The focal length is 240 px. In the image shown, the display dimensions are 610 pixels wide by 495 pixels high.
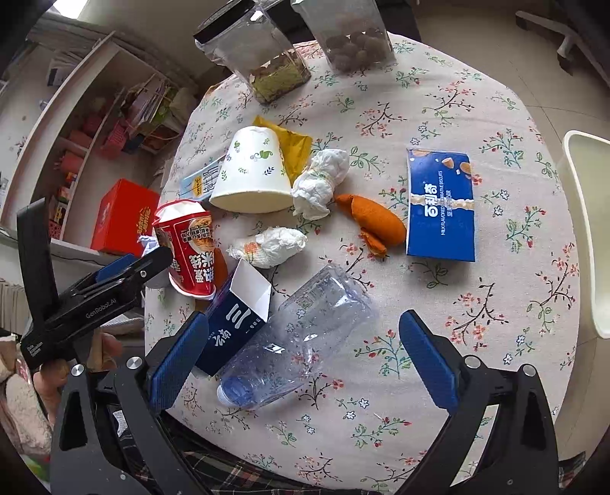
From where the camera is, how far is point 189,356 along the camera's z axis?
0.290ft

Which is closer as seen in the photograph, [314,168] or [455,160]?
[455,160]

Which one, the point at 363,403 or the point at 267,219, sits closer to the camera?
the point at 363,403

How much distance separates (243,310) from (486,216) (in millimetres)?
214

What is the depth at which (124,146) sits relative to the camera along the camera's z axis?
924 mm

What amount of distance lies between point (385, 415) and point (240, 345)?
14.2 centimetres

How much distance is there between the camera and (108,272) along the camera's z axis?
0.185 metres

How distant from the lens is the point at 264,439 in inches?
7.82

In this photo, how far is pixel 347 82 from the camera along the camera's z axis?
0.243 m

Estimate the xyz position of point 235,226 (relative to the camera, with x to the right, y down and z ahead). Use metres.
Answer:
(-0.084, -0.027, 0.278)

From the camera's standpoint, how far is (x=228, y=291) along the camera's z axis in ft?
0.573

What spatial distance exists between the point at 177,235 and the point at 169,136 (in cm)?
119.1

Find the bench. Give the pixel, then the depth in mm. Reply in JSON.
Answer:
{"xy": [458, 95], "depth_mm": 175}

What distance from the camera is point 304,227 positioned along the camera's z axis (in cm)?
23.2

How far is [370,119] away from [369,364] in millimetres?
241

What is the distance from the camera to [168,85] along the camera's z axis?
2.792 ft

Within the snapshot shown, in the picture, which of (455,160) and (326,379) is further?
(326,379)

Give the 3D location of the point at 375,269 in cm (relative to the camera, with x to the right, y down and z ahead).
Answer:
(5.8, 1.7, 19.0)
